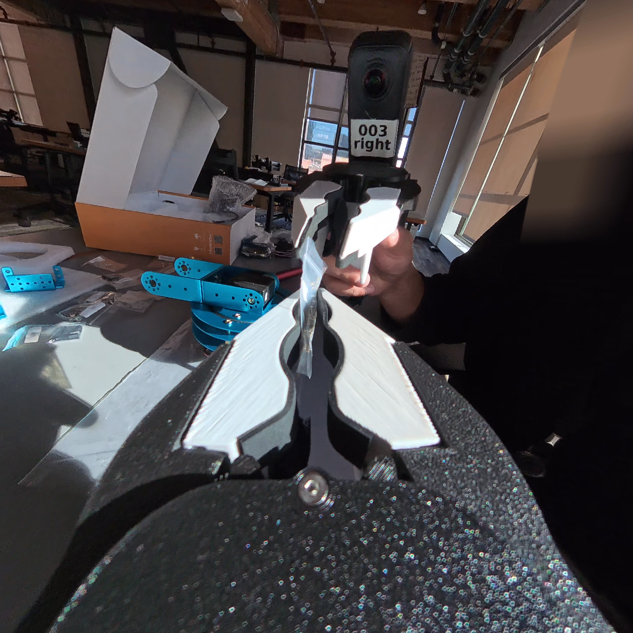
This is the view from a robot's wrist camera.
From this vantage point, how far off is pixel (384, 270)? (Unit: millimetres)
Pixel (384, 270) sits about 288 mm away.
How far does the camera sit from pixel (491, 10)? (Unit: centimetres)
Close to 327.4 cm.
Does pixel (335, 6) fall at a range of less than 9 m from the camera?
Yes
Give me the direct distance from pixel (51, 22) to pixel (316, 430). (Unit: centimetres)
roughly 870.6 cm
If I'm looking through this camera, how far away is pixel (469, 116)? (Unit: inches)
Pixel (469, 116) sits about 189.2 in away.
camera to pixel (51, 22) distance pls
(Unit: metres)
Estimated at 4.889 m.
